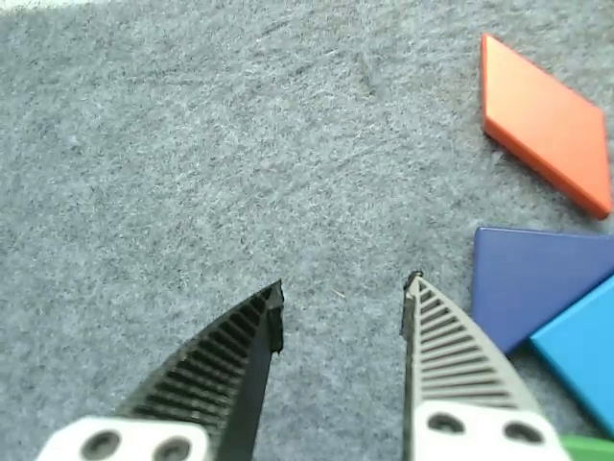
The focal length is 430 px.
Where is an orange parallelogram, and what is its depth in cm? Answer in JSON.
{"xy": [547, 126], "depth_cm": 14.0}
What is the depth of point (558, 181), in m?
0.14
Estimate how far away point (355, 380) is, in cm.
14.5
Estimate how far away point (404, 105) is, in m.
0.17
